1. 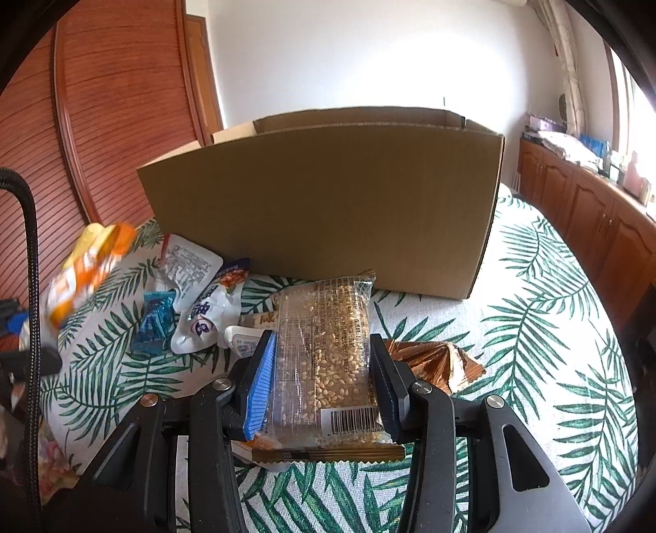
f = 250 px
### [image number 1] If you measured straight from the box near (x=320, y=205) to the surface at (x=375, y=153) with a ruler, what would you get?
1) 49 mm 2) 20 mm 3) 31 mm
1

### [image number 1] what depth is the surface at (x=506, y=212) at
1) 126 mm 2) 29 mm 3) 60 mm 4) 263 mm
4

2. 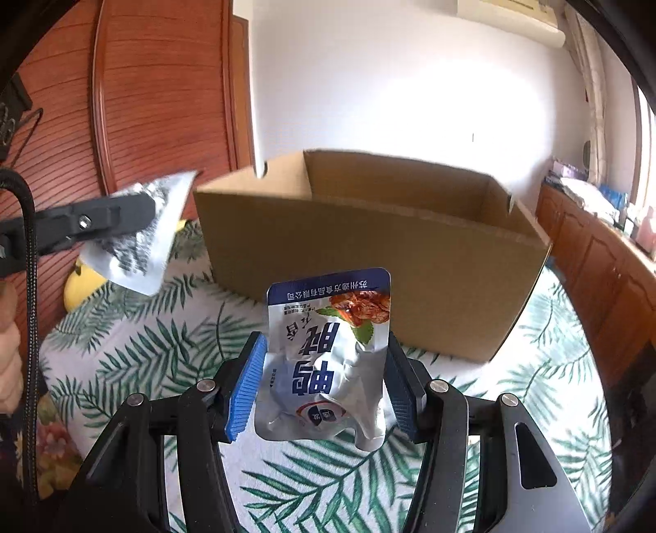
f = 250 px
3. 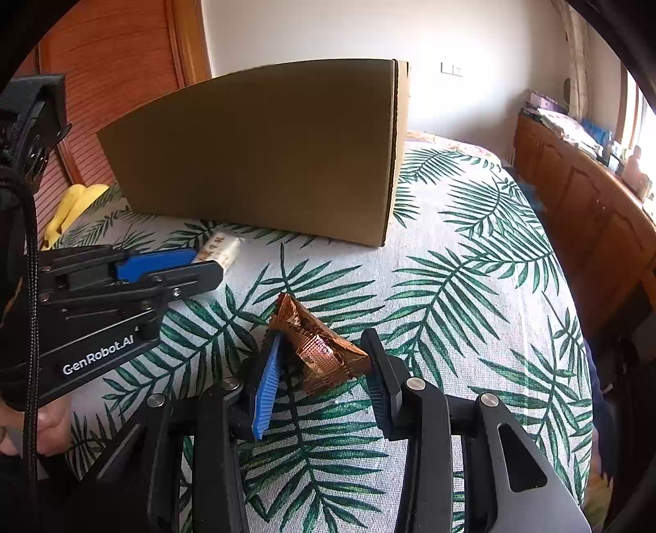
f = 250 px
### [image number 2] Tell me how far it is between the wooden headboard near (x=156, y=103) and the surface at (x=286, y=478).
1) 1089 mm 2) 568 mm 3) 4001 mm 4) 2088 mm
1

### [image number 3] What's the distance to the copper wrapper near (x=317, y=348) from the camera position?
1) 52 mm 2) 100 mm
2

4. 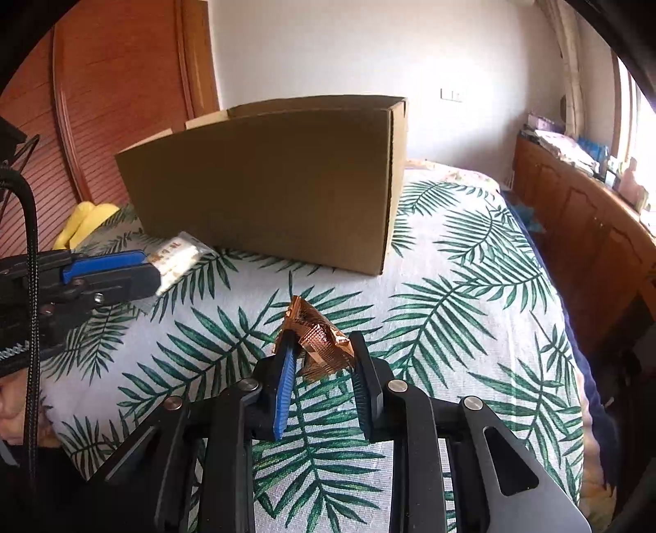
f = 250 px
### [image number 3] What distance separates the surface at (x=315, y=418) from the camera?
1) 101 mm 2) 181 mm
1

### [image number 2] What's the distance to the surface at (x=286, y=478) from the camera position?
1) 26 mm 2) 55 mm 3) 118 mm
3

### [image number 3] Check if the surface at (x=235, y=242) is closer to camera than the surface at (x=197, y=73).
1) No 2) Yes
2

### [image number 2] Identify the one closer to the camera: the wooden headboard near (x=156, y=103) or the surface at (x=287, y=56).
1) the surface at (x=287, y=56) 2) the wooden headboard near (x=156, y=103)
2

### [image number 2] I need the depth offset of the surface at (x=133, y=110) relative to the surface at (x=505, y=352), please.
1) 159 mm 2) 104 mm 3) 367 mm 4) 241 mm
3

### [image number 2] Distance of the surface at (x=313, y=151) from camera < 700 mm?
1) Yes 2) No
1

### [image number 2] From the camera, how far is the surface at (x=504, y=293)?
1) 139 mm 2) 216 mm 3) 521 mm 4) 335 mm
1

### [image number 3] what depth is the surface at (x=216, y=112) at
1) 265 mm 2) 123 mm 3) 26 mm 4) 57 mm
2

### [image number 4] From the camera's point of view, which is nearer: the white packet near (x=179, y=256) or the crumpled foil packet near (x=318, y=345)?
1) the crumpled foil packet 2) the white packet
1

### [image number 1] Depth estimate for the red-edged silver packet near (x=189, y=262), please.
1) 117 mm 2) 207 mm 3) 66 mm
2

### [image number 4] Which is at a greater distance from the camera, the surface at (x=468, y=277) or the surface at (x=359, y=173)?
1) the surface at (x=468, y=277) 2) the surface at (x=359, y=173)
1

